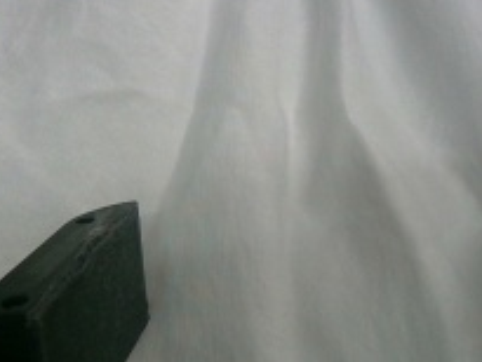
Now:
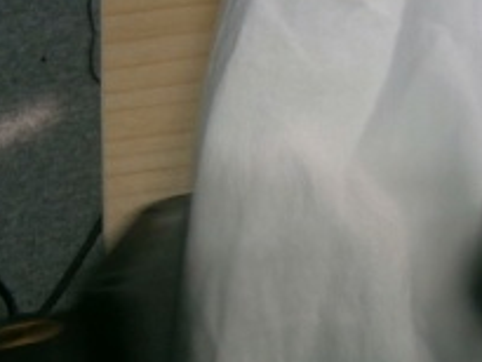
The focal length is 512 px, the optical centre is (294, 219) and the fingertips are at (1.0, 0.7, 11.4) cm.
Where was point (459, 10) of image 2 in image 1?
[256, 84]
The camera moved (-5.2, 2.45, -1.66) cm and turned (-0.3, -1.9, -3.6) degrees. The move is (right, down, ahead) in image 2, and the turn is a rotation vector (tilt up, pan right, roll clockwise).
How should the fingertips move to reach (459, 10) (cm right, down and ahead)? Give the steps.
In image 1: (256, 84)
Lens distortion: small
With the camera's turn undone = (256, 84) rotated by (0.3, 1.9, 3.6) degrees = (282, 80)
Disparity in x = 282 - 459 = -177 px
Pixels from centre = 282 - 294 = -12 px
Depth = (focal length * move right - pixels from centre * move ahead) / disparity = (512 * (-5.2) - (-12) * (-1.66)) / (-177) = (-2662.4 - 19.92) / (-177) = -2682.32 / (-177) = 15.2 cm
Right of the camera = (x - centre x) * depth / focal length = (459 - 294) * 15.2 / 512 = 4.9 cm
Down from the camera = (y - centre y) * depth / focal length = (10 - 219) * 15.2 / 512 = -6.2 cm
From the fingertips = (right, down, depth) - fingertips = (4.9, -6.2, 15.2) - (1.0, 0.7, 11.4) = (3.9, -6.9, 3.8) cm
Would closing now pinch that exact spot? no
